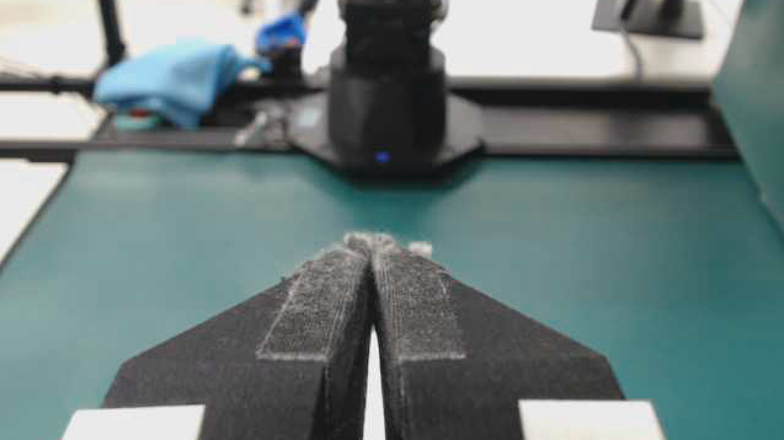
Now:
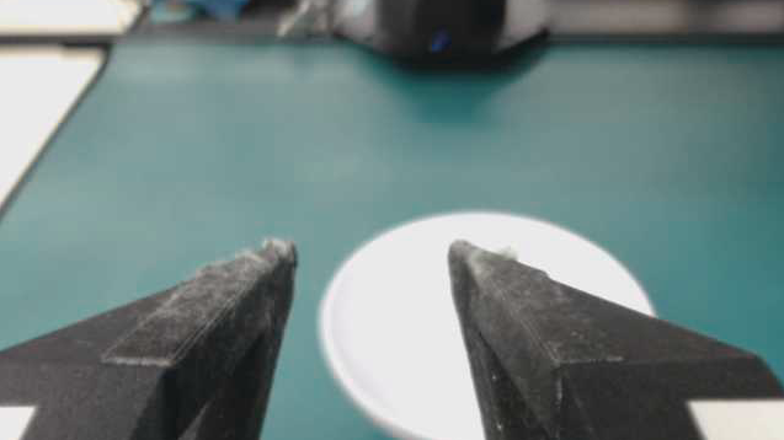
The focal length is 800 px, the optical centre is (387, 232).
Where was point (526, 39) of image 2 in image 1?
[464, 153]
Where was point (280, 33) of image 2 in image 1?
[237, 143]
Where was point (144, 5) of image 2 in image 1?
[108, 113]
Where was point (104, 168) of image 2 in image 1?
[67, 276]
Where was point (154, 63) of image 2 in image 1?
[117, 170]
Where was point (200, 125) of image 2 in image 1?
[159, 233]
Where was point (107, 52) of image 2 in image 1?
[71, 161]
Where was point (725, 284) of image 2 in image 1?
[637, 389]
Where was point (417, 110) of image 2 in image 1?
[363, 220]
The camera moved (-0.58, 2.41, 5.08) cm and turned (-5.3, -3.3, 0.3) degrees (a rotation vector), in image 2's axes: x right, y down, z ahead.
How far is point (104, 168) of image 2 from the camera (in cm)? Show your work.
Match in image 1: (67, 276)
Lens distortion: small
Without the rotation = (67, 276) rotated by (5.3, 3.3, -0.3) degrees = (120, 203)
Disparity in y = 203 - 168 = 35 px
Pixels from centre = 203 - 232 = -29 px
Depth = (focal length * move down - pixels from centre * move ahead) / disparity = (800 * 2.41 - (-29) * 5.08) / 35 = (1928 - (-147.32)) / 35 = 2075.32 / 35 = 59.3 cm
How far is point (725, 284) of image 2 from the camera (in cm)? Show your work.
Match in image 1: (637, 389)
Lens distortion: small
Without the rotation = (637, 389) rotated by (5.3, 3.3, -0.3) degrees = (685, 314)
Disparity in x = 685 - 725 = -40 px
Pixels from centre = 685 - 387 = 298 px
Depth = (focal length * move right - pixels from centre * move ahead) / disparity = (800 * (-0.58) - 298 * 5.08) / (-40) = (-464 - 1513.84) / (-40) = -1977.84 / (-40) = 49.4 cm
